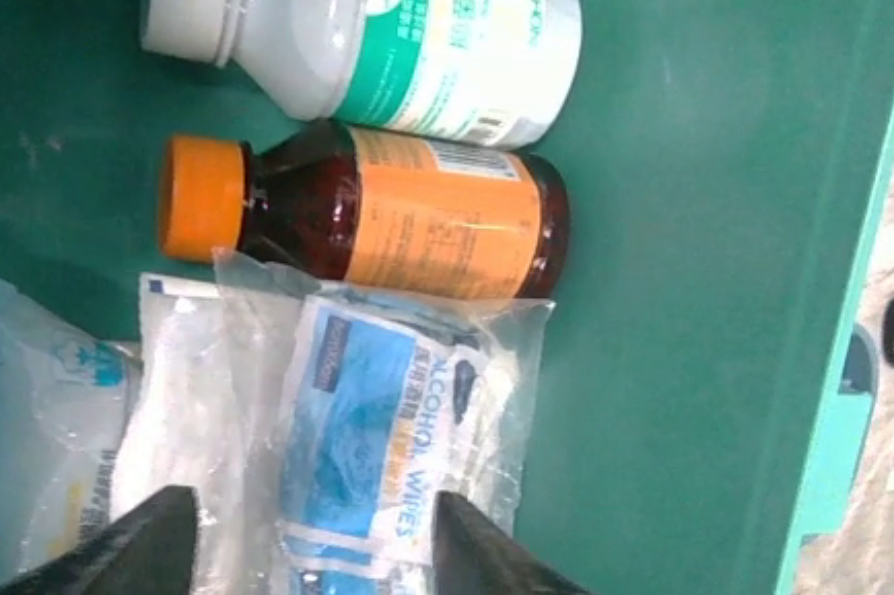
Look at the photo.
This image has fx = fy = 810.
The segment joining the white bottle at pixel (382, 25) and the white packet at pixel (40, 445) has a length of 12.2 cm.
The true length of the orange cap, not its pixel size, is 2.7 cm.
The physical width of the orange cap comes out to 1.8 cm.
The white bottle has a depth from the camera of 17.4 cm.
